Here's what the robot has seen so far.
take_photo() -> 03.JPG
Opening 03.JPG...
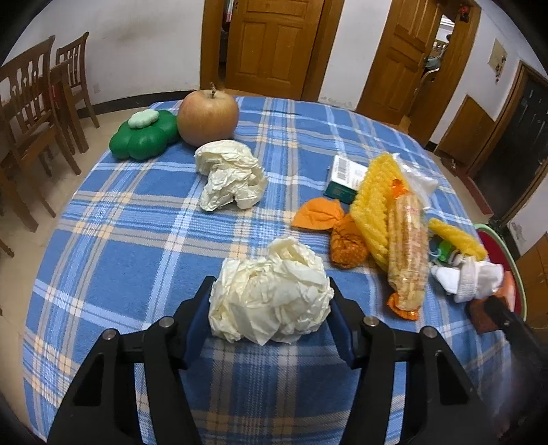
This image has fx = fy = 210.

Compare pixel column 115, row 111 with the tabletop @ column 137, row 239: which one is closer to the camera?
The tabletop @ column 137, row 239
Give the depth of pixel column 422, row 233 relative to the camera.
5.2 inches
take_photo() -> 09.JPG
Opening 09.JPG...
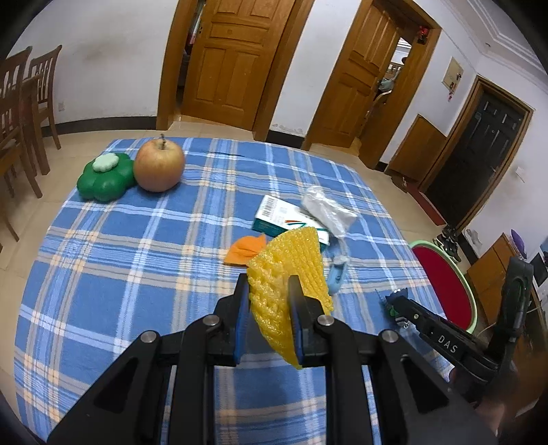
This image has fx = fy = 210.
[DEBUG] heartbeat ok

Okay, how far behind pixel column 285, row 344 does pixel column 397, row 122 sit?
65.9 inches
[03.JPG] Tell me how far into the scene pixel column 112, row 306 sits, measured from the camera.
4.1 inches
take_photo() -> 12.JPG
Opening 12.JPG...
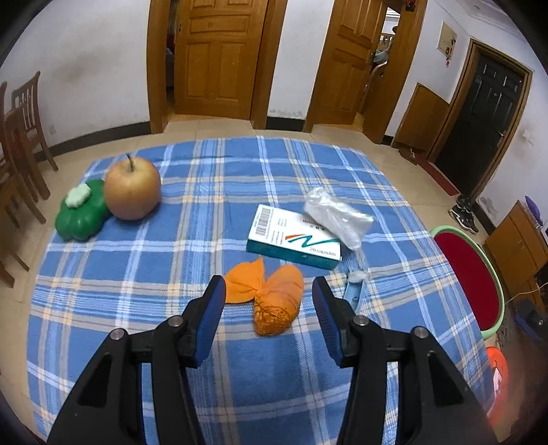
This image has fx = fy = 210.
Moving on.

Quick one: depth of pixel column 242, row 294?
6.3 inches
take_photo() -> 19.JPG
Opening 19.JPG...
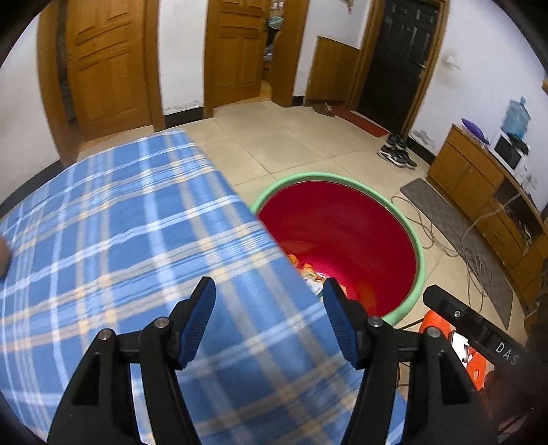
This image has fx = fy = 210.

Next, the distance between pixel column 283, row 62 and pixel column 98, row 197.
90.6 inches
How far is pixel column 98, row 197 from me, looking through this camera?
8.6 inches
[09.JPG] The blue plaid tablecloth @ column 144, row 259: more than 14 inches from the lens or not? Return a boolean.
False
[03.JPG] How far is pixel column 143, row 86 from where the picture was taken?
50.5 inches
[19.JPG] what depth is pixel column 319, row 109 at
80.3 inches
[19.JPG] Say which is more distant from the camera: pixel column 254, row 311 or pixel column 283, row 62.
Pixel column 283, row 62
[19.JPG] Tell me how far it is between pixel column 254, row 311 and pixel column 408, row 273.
8.3 inches
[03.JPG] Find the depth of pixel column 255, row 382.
3.8 inches
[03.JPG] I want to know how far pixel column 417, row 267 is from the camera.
4.8 inches
